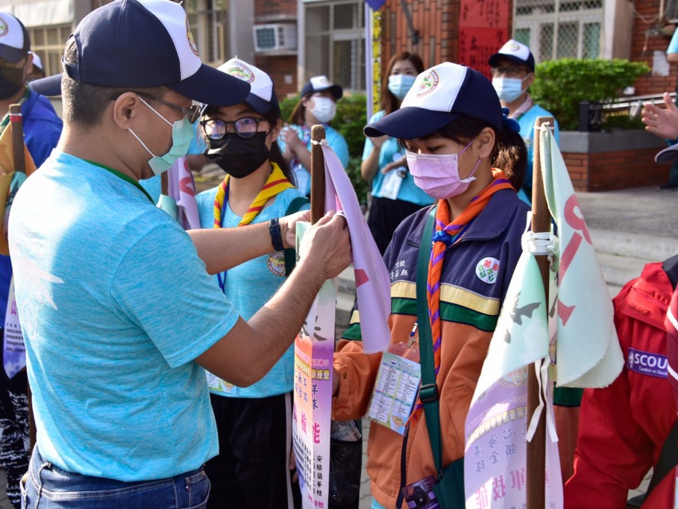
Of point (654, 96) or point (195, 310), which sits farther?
point (654, 96)

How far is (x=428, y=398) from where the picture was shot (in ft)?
7.75

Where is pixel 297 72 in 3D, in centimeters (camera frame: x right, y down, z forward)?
(-101, -440, 1925)

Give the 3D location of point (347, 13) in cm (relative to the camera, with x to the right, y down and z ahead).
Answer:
(19, -555, 1838)

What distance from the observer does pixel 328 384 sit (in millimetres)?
2463

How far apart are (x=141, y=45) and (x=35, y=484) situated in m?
1.16

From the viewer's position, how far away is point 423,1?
902 cm

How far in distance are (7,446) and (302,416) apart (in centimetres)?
231

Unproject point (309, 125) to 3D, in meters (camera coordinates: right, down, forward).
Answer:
(-0.27, -1.17, 7.25)

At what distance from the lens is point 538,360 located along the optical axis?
78.2 inches

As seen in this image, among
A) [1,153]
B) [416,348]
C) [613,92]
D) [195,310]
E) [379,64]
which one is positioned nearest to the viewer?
[195,310]

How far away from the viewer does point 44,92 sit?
444cm

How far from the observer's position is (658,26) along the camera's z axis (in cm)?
1344

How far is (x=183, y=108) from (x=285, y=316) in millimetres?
611

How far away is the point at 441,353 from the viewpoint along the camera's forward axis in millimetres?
2400

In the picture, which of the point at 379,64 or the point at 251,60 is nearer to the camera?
the point at 379,64

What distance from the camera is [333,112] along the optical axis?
7226 millimetres

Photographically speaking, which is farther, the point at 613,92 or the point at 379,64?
the point at 613,92

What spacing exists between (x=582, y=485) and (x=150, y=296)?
1253 mm

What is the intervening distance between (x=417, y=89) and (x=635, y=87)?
1263 centimetres

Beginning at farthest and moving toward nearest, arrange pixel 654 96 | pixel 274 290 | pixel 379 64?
pixel 654 96
pixel 379 64
pixel 274 290

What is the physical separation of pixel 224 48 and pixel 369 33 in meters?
13.0

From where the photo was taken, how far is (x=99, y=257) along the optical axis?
1809 mm
